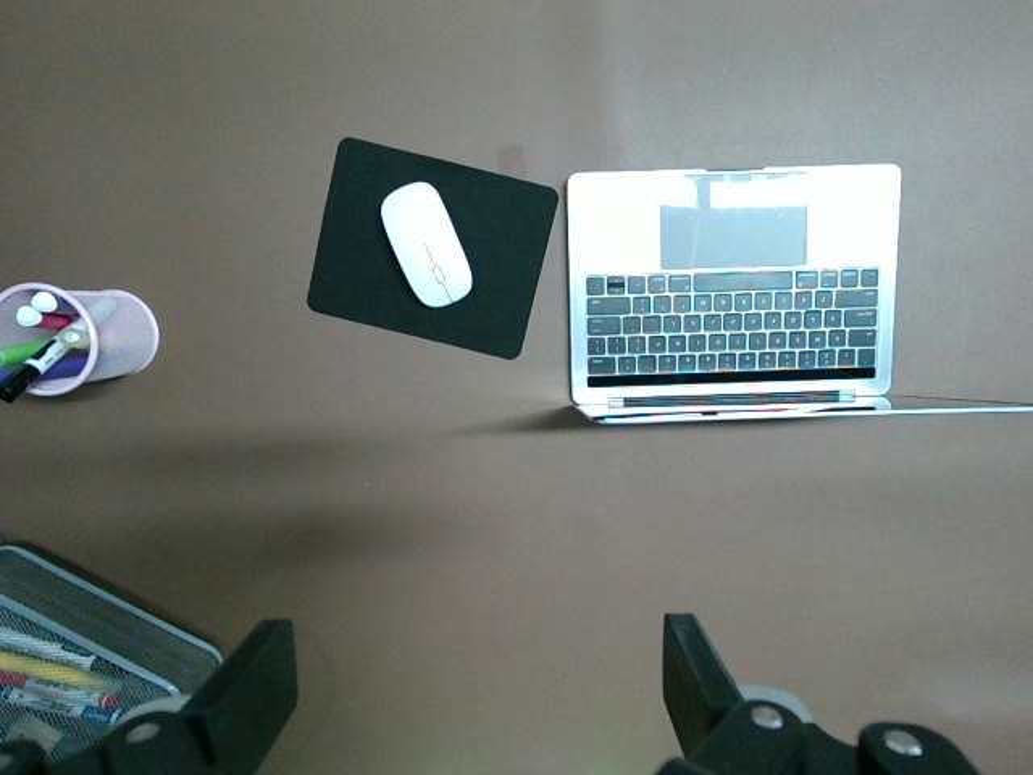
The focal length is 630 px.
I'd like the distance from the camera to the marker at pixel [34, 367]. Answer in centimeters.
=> I'd say 48.9 cm.
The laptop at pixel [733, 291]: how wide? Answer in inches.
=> My estimate is 11.8 in.
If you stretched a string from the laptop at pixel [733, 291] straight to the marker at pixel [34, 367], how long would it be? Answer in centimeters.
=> It's about 59.1 cm.
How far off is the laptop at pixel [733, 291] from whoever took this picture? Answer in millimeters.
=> The camera is 576 mm from the laptop at pixel [733, 291].
